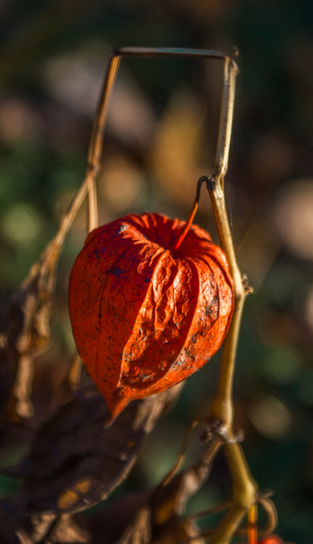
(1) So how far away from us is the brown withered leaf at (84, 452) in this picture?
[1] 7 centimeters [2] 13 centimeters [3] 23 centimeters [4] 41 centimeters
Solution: [3]
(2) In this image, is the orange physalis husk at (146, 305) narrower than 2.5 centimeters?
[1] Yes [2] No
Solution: [2]
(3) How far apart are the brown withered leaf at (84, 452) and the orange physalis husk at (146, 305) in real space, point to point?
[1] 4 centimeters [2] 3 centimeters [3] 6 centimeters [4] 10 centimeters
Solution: [3]
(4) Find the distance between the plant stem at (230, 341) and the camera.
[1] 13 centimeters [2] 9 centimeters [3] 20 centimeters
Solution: [3]
